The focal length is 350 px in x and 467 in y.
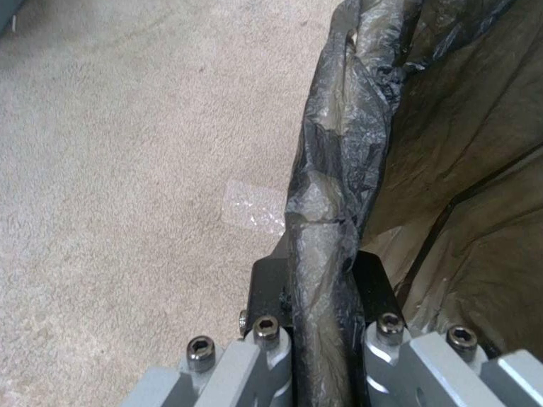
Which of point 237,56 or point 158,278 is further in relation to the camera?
point 237,56

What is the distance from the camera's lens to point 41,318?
0.39m

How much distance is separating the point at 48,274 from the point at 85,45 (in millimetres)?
277

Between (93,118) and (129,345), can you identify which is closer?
(129,345)

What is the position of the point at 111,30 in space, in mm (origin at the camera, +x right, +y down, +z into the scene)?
(-248, -201, 551)

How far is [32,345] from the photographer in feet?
1.25

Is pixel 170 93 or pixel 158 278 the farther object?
pixel 170 93

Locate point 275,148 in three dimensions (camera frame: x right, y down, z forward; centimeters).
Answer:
(0.6, -5.6, 47.4)

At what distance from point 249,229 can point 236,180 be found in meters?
0.06

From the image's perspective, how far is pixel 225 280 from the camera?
40.6cm

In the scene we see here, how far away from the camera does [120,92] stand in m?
0.51

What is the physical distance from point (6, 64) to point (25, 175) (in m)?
0.16

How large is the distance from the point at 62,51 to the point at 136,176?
8.54 inches

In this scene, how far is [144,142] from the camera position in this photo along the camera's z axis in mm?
476

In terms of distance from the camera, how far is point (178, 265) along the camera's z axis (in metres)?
0.41

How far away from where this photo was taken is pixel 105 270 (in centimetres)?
41.0

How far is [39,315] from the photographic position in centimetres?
39.1

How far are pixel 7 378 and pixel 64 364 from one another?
0.193 feet

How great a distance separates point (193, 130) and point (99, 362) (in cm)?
24.5

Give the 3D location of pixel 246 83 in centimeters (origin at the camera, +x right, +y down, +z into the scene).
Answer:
(-3.7, -13.2, 51.5)

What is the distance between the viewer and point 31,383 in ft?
1.20
